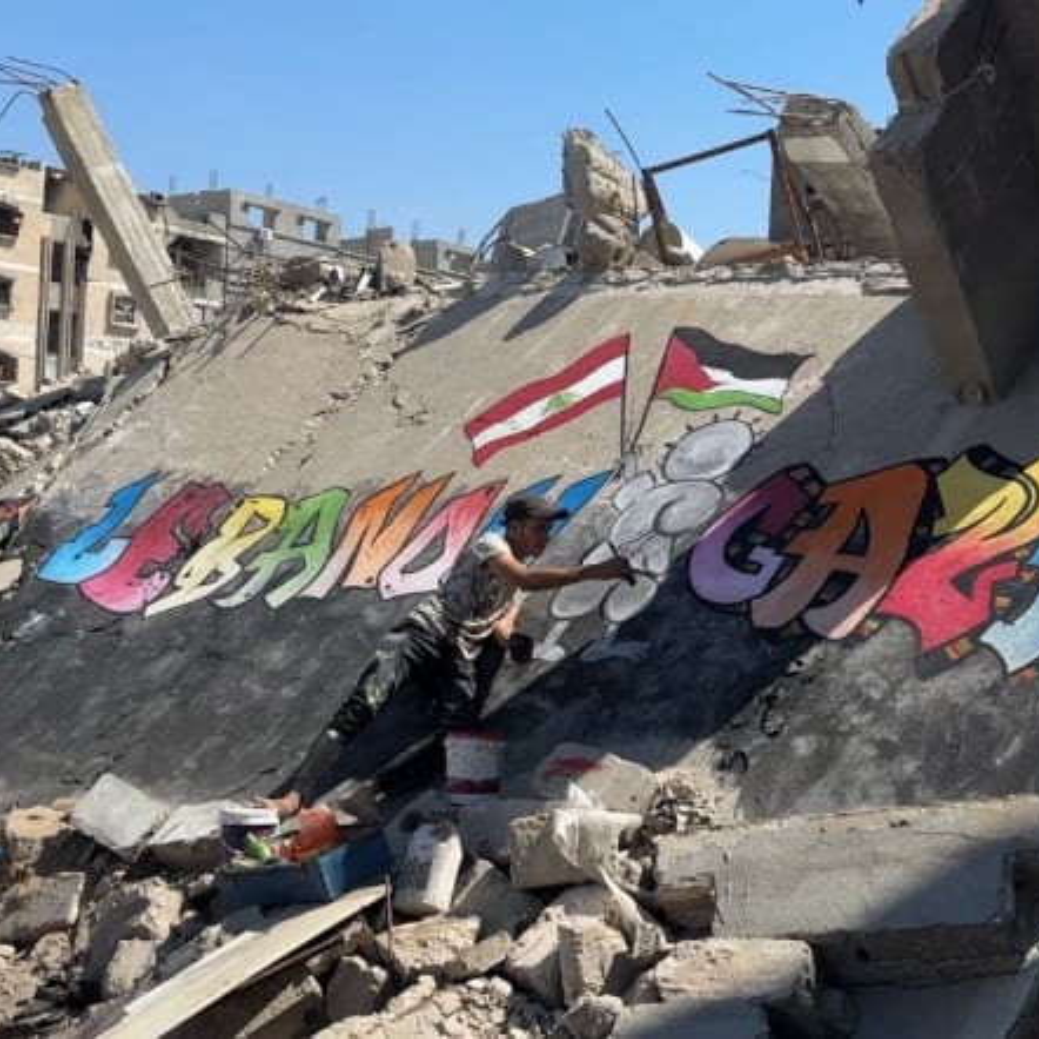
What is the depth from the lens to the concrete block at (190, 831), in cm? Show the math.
Edge pixels: (143, 850), (224, 850)
Physical size across the line of sight: about 31.5 cm
Size in the image = 224 - 143 = 81 px
Focal length: about 1640 px
Distance = focal length * physical size / size in the image = 1640 * 31.5 / 81 = 637.8 cm
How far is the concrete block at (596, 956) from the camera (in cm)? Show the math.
Edge pixels: (575, 915), (575, 1004)
Physical size across the line of sight: about 26.1 cm
Size in the image = 1004 - 915 = 89 px
Distance = focal length * physical size / size in the image = 1640 * 26.1 / 89 = 480.9 cm
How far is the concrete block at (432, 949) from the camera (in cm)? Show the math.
Edge pixels: (379, 954), (479, 932)
Physical size across the line of sight: about 32.3 cm
Size in the image = sqrt((479 - 379)^2 + (954 - 932)^2) = 102 px
Distance = focal length * physical size / size in the image = 1640 * 32.3 / 102 = 519.3 cm
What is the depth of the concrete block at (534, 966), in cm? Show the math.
Edge pixels: (550, 917), (548, 1006)
Physical size across the line of sight: about 26.8 cm
Size in the image = sqrt((550 - 548)^2 + (1006 - 917)^2) = 89 px
Distance = focal length * physical size / size in the image = 1640 * 26.8 / 89 = 493.8 cm
